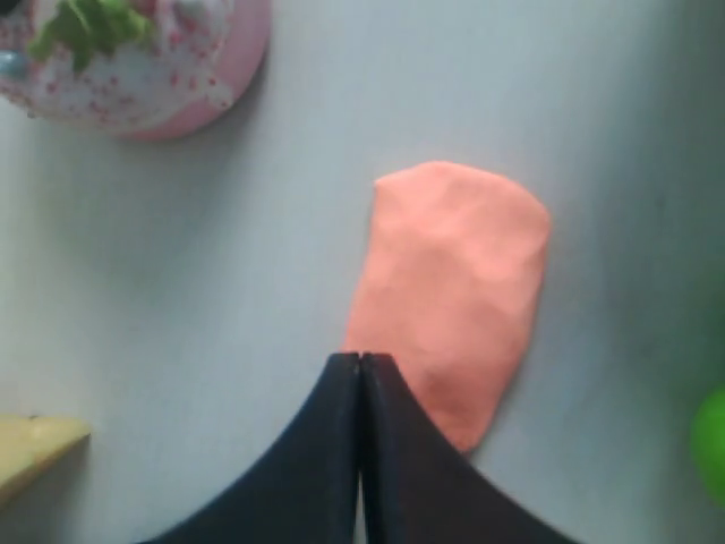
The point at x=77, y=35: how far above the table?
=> 4.6 centimetres
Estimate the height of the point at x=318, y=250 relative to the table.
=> 0.0 centimetres
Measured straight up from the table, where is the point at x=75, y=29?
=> 4.8 centimetres
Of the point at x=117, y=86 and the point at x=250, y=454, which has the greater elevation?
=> the point at x=117, y=86
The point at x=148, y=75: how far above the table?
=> 3.5 centimetres
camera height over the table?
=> 13.9 centimetres
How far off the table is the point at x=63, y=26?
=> 4.9 centimetres
